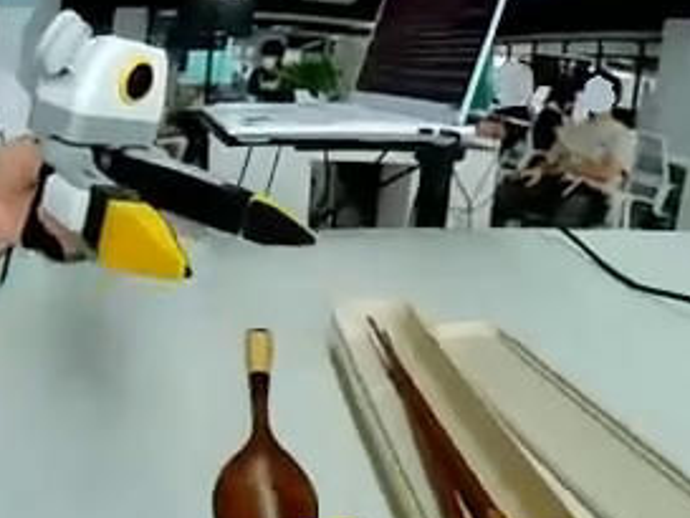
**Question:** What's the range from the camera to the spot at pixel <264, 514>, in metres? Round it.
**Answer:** 0.17

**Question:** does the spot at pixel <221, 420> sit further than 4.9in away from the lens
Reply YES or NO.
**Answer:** YES

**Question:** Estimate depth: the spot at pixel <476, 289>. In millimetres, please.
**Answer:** 439

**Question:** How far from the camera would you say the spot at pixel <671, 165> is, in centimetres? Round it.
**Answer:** 311

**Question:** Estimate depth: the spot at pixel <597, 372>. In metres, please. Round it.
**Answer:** 0.31

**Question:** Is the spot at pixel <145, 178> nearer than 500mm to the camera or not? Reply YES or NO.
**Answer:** YES

